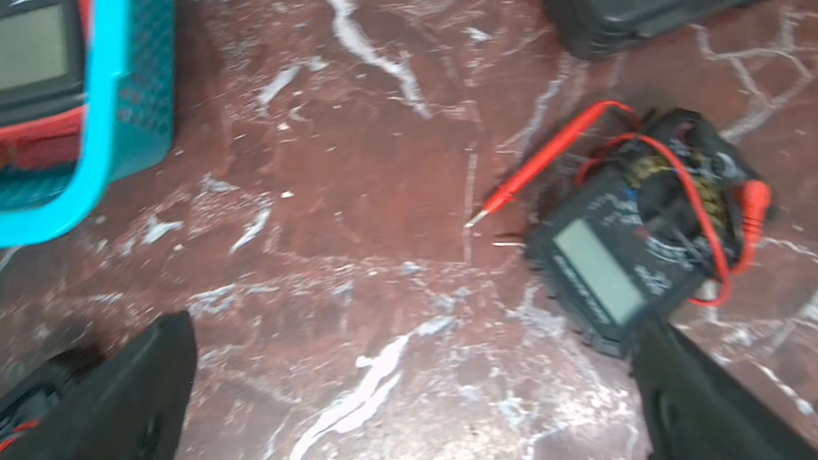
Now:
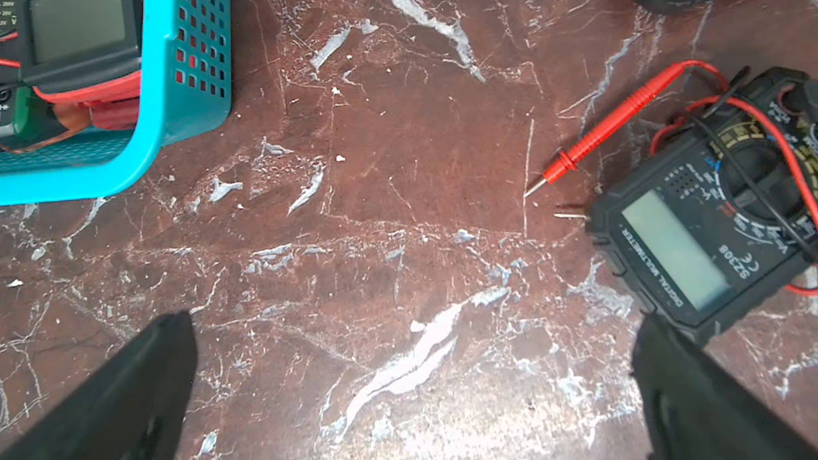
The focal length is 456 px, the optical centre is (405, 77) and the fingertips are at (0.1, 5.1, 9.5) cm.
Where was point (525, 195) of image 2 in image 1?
[467, 226]
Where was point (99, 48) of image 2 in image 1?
[33, 84]
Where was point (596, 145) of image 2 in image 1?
[531, 177]
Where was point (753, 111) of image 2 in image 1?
[660, 146]
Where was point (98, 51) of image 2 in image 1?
[32, 87]
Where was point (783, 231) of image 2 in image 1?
[687, 251]
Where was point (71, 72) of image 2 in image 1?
out of view
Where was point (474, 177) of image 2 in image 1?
[419, 210]
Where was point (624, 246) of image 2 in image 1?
[557, 271]
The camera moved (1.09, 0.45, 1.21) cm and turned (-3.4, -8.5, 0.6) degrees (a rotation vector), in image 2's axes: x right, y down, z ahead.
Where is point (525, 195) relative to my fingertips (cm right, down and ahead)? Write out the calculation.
Same point in image 1: (467, 226)
Lens distortion: small
Without the rotation = (467, 226) rotated by (3.4, 8.5, -0.6) degrees = (538, 200)
Shift in x = 538 − 525 = 13 px
Pixels from centre = 538 − 405 = 133 px
Depth = (focal length × move right − pixels from centre × move ahead) ÷ shift = (456 × 1.09 − 133 × 1.21) ÷ 13 = (497.04 − 160.93) ÷ 13 = 336.11 ÷ 13 = 25.9 cm
Right of the camera ≈ 6.8 cm
Down from the camera ≈ 6.2 cm
From the fingertips = (right, down, depth) − fingertips = (6.8, 6.2, 25.9) − (0.1, 5.1, 9.5) = (6.7, 1.1, 16.4) cm
Is that point where the fingertips would close? no
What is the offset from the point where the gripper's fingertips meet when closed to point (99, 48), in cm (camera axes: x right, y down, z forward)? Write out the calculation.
Same point in image 1: (33, 84)
Lens distortion: small
Without the rotation = (33, 84) rotated by (3.4, 8.5, -0.6) degrees = (134, 61)
Shift in x = 134 − 99 = 35 px
Pixels from centre = 134 − 405 = -271 px
Depth = (focal length × move right − pixels from centre × move ahead) ÷ shift = (456 × 1.09 − (-271) × 1.21) ÷ 35 = (497.04 − (-327.91)) ÷ 35 = 824.95 ÷ 35 = 23.6 cm
Right of the camera = (x − centre x) × depth ÷ focal length = (99 − 405) × 23.6 ÷ 456 = -15.8 cm
Down from the camera = (y − centre y) × depth ÷ focal length = (48 − 77) × 23.6 ÷ 456 = -1.5 cm
From the fingertips = (right, down, depth) − fingertips = (-15.8, -1.5, 23.6) − (0.1, 5.1, 9.5) = (-15.9, -6.6, 14.1) cm
Is that point where the fingertips would close? no
